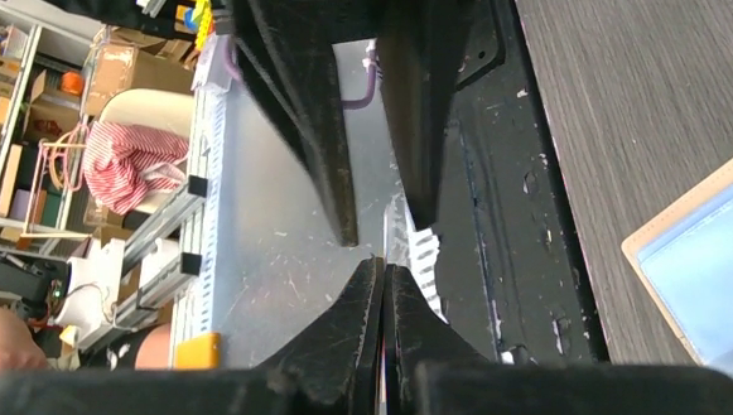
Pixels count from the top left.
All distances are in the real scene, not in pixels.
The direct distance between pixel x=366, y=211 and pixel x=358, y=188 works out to 3 cm.
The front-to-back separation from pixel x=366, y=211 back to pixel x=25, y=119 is 320 cm.
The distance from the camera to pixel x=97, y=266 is 92 cm.
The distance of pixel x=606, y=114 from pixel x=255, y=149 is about 46 cm.
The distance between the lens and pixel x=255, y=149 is 68 cm.
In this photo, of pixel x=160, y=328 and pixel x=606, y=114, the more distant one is pixel x=160, y=328.
